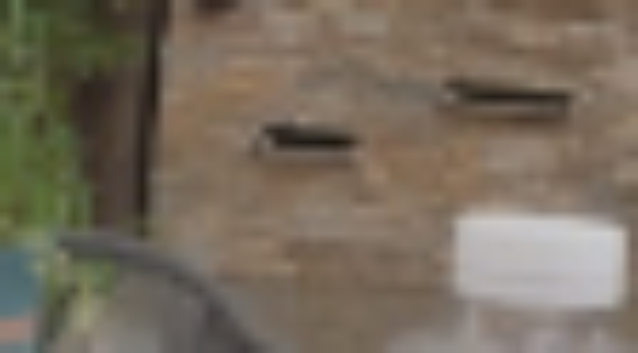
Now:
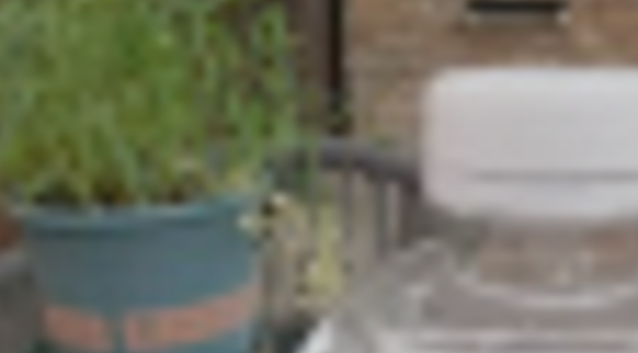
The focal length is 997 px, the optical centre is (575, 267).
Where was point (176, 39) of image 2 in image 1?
[1, 136]
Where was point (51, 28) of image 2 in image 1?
out of view
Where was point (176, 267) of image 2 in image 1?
out of view
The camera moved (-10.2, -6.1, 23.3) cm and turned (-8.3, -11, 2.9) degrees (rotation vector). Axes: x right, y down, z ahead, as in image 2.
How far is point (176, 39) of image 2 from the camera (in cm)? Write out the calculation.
Same point in image 1: (1, 136)
Lens distortion: too large to triangulate
Estimated depth ≈ 47.7 cm
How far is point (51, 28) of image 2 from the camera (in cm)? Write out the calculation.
Same point in image 1: out of view, so can't triangulate
Estimated depth ≈ 45.7 cm
